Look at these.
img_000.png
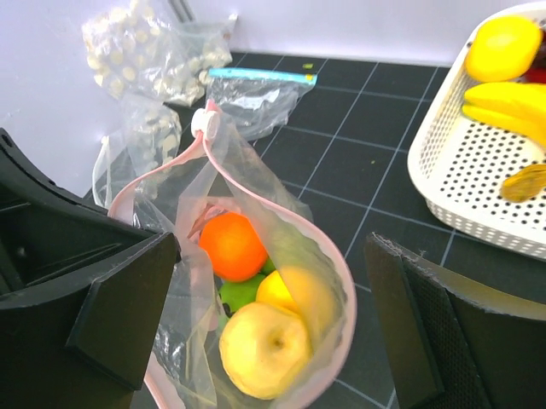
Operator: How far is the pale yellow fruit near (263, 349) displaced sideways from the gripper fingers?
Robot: Left 0.5 centimeters
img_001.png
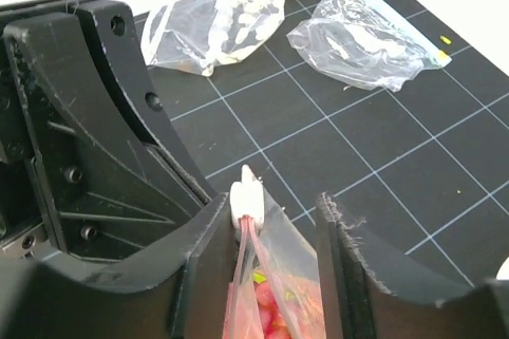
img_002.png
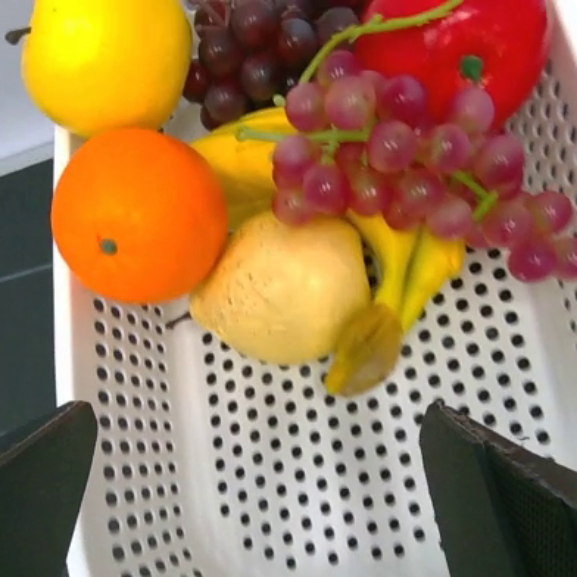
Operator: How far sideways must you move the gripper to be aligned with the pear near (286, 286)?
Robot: Right 1.1 centimeters
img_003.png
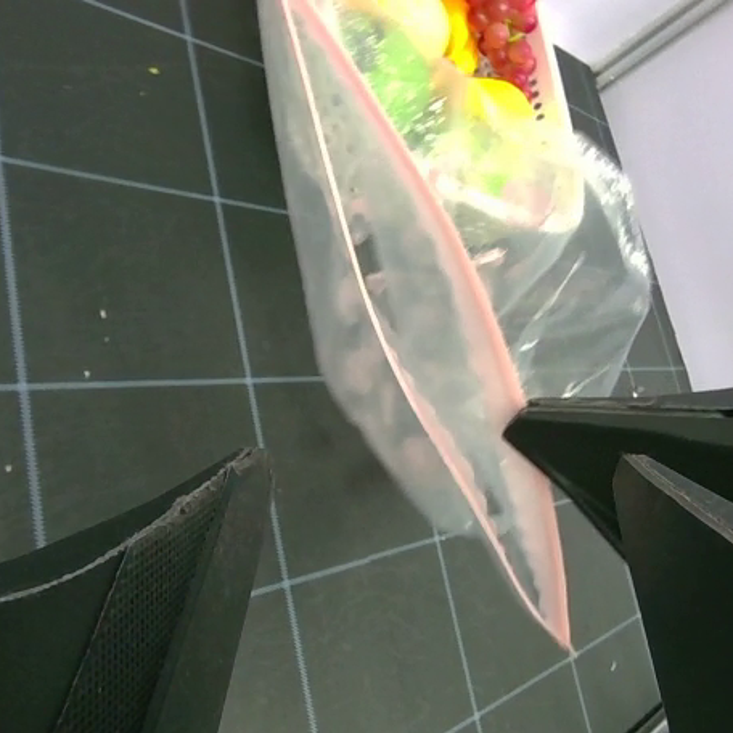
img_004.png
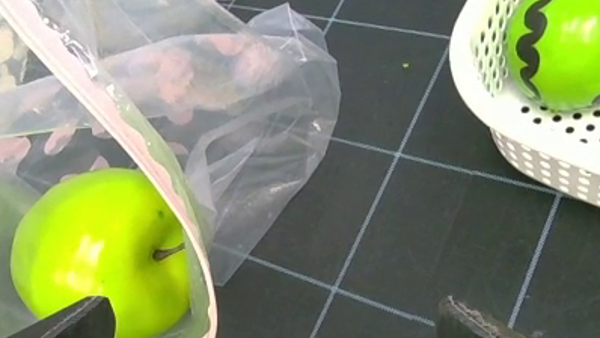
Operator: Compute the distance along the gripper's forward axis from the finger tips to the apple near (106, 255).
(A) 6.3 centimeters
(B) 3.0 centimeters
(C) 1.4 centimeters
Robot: A
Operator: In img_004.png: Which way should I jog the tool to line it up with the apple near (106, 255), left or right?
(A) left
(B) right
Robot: A
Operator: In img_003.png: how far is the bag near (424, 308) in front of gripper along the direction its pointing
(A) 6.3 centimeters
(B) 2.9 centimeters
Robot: A
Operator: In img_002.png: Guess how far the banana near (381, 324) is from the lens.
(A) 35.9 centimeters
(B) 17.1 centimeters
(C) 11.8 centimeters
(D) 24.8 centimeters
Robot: D
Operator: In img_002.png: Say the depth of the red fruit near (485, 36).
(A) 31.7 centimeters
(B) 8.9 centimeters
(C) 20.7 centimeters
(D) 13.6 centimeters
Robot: C
